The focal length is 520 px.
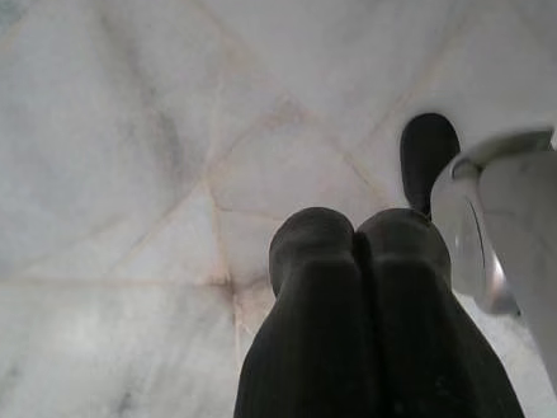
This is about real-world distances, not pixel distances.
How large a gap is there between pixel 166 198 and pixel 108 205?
74 mm

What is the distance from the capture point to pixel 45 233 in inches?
26.07

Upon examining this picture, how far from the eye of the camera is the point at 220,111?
61.4cm

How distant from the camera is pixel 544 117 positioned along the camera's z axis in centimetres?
56.8

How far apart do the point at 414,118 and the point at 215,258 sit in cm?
29.0

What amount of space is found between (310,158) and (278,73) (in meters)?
0.10

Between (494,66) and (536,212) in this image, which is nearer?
(536,212)

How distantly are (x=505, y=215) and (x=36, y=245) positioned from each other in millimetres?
604

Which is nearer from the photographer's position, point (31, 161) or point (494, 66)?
point (494, 66)

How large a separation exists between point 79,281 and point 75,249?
40 mm

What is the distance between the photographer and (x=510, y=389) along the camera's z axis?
64mm

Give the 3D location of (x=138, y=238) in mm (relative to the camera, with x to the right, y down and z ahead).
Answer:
(-172, 36, 645)

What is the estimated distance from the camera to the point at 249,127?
61.2 centimetres

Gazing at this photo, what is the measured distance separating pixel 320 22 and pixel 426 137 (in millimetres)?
180

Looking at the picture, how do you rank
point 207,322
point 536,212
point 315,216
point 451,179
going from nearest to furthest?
1. point 315,216
2. point 536,212
3. point 451,179
4. point 207,322

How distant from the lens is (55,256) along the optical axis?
663mm

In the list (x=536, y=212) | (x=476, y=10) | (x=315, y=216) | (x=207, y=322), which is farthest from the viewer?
(x=207, y=322)

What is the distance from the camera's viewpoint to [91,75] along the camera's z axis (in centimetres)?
63.1

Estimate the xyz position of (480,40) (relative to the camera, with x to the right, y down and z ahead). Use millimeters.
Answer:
(229, -192, 568)

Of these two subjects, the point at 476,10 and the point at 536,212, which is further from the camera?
the point at 476,10

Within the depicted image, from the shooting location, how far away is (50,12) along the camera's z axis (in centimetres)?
63.1

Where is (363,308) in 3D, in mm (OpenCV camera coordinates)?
(11, 13, 67)

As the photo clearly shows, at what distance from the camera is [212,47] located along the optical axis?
0.61m
